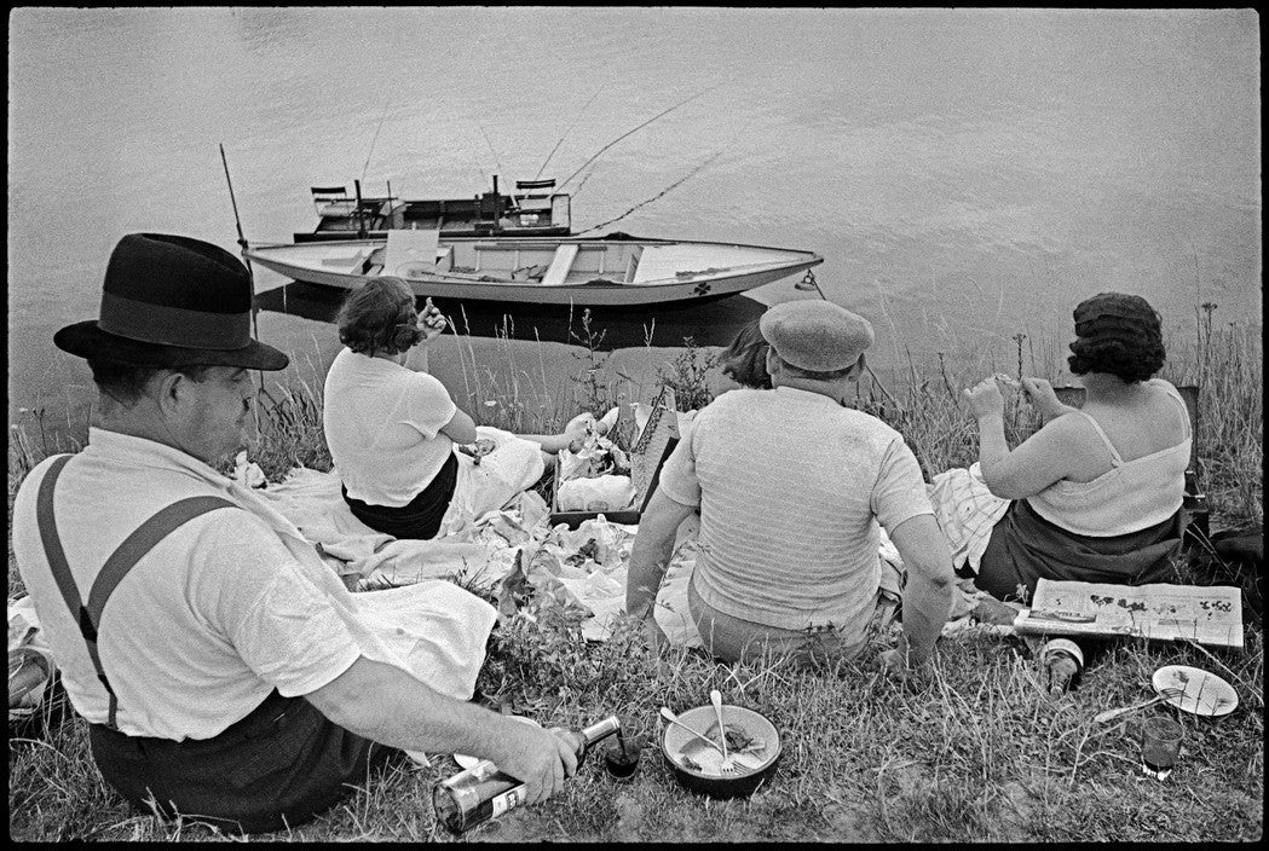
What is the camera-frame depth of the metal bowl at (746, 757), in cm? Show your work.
Opposite edges: (660, 749), (782, 749)
Actual size across the line of sight ≈ 30.0 cm
Size in the image = 782 − 660 = 122 px
Focal length ≈ 940 px
Depth = focal length × actual size ÷ size in the image = 940 × 30.0 ÷ 122 = 231.1 cm
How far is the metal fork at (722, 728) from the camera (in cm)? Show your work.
Opposite edges: (715, 689), (728, 770)
Actual size across the line of sight ≈ 20.6 cm
Size in the image = √((728 − 715)² + (770 − 689)²) = 82 px
Depth = focal length × actual size ÷ size in the image = 940 × 20.6 ÷ 82 = 236.1 cm
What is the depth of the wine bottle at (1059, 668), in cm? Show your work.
Opposite edges: (1062, 637), (1062, 693)
Actual size across the line of sight ≈ 16.0 cm
Size in the image = 693 − 637 = 56 px
Depth = focal length × actual size ÷ size in the image = 940 × 16.0 ÷ 56 = 268.6 cm
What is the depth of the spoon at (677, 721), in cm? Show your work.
Opposite edges: (659, 710), (726, 751)
Actual size across the line of sight ≈ 20.0 cm
Size in the image = √((726 − 659)² + (751 − 710)²) = 79 px
Depth = focal length × actual size ÷ size in the image = 940 × 20.0 ÷ 79 = 238.0 cm
